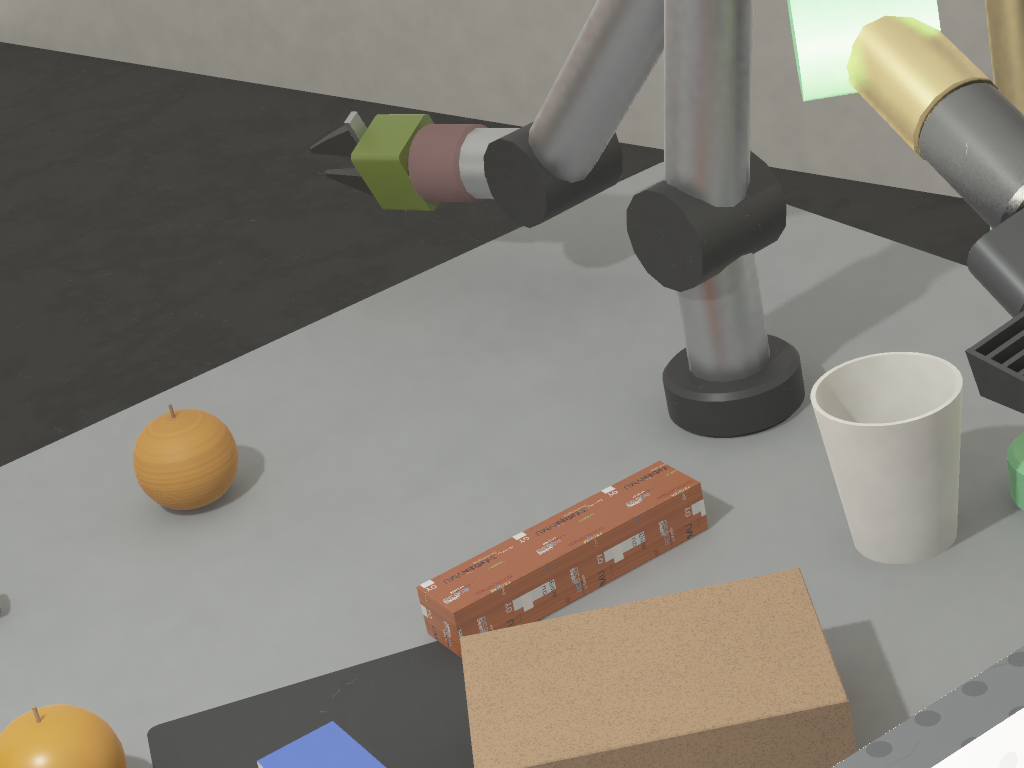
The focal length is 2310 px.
Prompt: From the camera, how far is the cup at (x=898, y=458) in m? Return JSON.
Response: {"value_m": 1.35}

Prompt: At what distance from the camera does the point at (x=196, y=131) appear in m? Return JSON.
Response: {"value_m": 4.78}

Prompt: Depth estimate for the box at (x=565, y=556), please. I need it in m. Return JSON.
Response: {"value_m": 1.41}

Prompt: Is the point at (x=957, y=133) further back in the scene than the point at (x=511, y=615)? Return JSON.
Response: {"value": false}

Prompt: Relative to the camera, is the point at (x=278, y=765) nearer than the point at (x=961, y=305)? Return JSON.
Response: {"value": true}

Prompt: Distance of the point at (x=998, y=421) from camera < 0.7m? Return JSON.
Response: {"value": false}

Prompt: Say the depth of the point at (x=96, y=757). I need it in m. Return JSON.
Response: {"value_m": 1.28}

